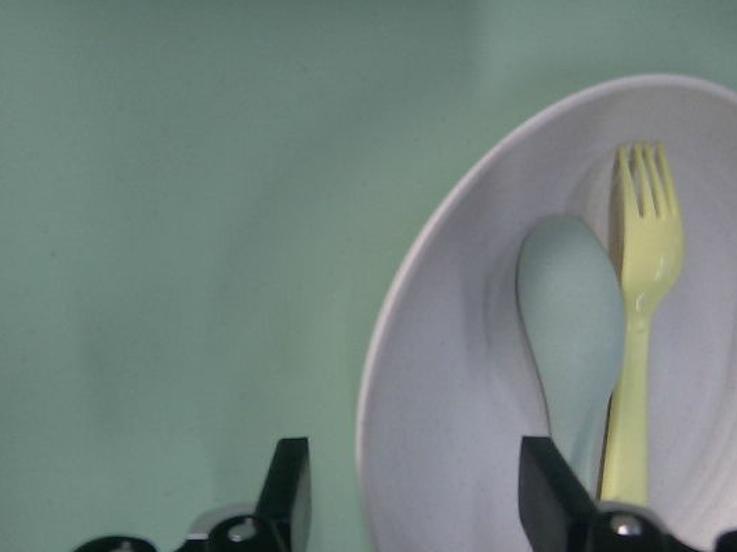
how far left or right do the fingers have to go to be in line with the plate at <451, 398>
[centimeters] Estimate: 1.3 centimeters to the right.
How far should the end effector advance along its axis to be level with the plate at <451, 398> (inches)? Still 1.7 inches.
